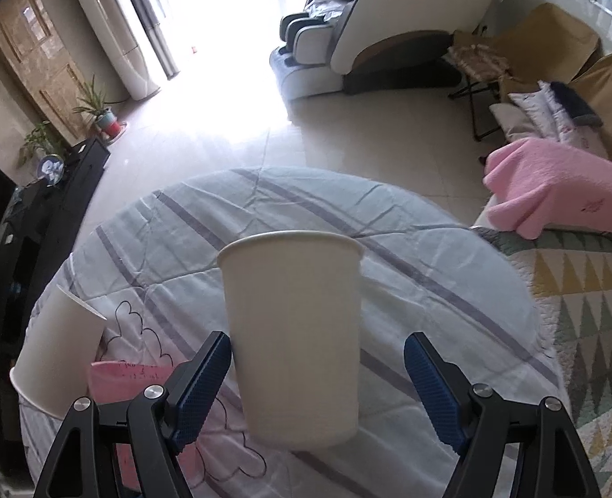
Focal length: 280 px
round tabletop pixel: [433, 272]
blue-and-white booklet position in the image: Can't see any blue-and-white booklet.
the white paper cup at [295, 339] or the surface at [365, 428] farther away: The surface at [365, 428].
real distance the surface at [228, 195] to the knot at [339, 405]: No knot in this image.
